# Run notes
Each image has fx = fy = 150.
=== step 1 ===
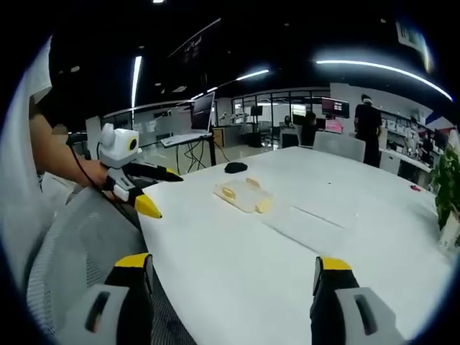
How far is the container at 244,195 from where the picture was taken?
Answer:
about 44.5 cm
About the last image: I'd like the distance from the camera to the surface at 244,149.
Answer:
about 470.0 cm
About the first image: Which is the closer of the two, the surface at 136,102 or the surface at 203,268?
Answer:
the surface at 203,268
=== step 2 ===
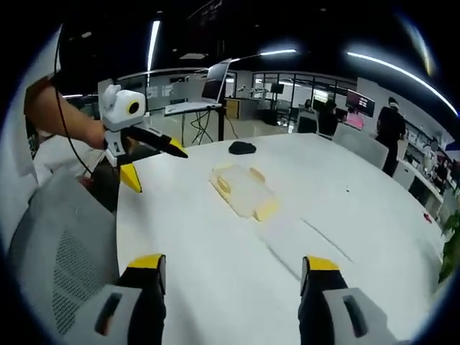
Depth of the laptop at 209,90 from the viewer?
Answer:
about 72.0 cm
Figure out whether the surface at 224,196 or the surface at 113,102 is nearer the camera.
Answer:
the surface at 113,102
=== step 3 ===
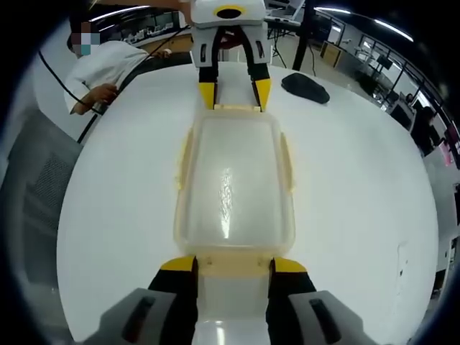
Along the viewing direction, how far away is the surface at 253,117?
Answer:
about 19.6 cm
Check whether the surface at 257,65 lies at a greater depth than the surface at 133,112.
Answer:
no
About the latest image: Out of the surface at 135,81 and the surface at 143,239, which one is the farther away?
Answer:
the surface at 135,81
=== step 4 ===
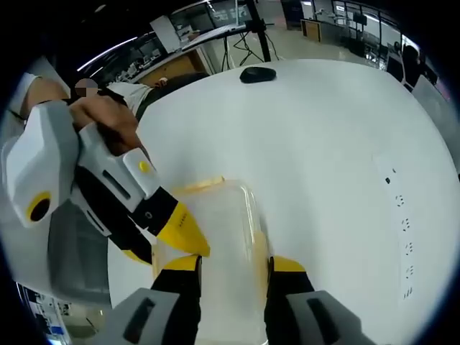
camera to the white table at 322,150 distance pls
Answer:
about 21.1 cm
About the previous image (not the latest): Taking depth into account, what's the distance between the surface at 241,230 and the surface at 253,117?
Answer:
about 15.1 cm
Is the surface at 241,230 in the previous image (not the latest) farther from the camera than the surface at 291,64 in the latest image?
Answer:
no
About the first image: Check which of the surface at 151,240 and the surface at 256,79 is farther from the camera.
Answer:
the surface at 256,79
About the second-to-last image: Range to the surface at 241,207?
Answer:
about 14.3 cm
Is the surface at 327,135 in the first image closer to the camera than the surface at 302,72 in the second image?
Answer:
yes
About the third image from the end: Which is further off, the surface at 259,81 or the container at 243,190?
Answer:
the surface at 259,81
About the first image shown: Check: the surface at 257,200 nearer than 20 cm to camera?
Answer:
no
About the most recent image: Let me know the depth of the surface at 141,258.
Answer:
about 12.8 cm
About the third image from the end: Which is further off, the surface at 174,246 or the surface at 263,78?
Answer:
the surface at 263,78
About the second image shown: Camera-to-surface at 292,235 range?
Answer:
about 25.1 cm
